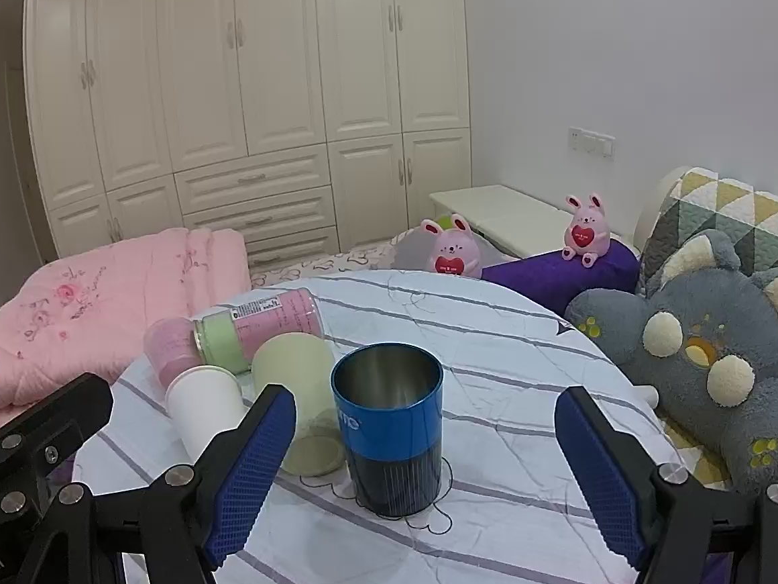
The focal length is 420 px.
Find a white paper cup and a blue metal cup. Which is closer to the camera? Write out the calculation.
White paper cup: pixel (204, 411), depth ~ 27.6 cm
Blue metal cup: pixel (391, 425), depth ~ 21.7 cm
Comparison: 21.7 < 27.6
Closer: blue metal cup
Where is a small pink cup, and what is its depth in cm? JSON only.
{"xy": [171, 347], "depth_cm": 36.2}
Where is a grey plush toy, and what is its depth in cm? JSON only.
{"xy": [719, 355], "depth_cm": 60.4}
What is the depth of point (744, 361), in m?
0.559
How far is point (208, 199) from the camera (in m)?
1.826
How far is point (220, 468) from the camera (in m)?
0.074
